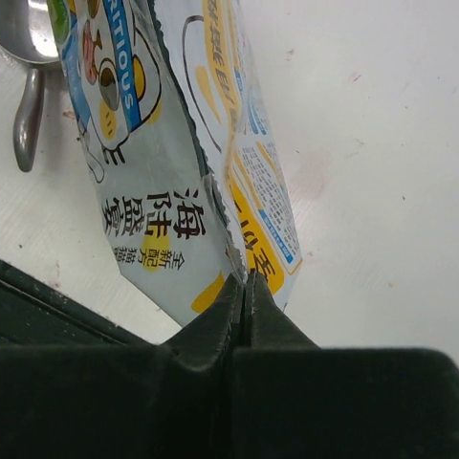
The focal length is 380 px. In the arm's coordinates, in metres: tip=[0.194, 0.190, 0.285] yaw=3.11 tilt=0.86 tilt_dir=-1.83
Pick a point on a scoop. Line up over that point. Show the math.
Scoop: pixel (17, 23)
Going straight down, the gripper lands at: (198, 239)
Gap right in the image ≈ -0.167 m
Gap up in the image ≈ 0.212 m
Image right, in the arm's axes = (cos(yaw), sin(yaw)) = (cos(3.11), sin(3.11)) = (-1.000, 0.032)
Image up, in the arm's axes = (-sin(yaw), cos(yaw)) = (-0.032, -1.000)
Move = gap right × image right + gap up × image up = -0.167 × (-1.000, 0.032) + 0.212 × (-0.032, -1.000) = (0.160, -0.217) m
New position = tip + move = (0.194, 0.190) + (0.160, -0.217) = (0.354, -0.027) m
Length of the move = √(0.160² + (-0.217)²) = 0.270 m
Already lined up (within 0.02 m)? 0.270 ≥ 0.02, so no
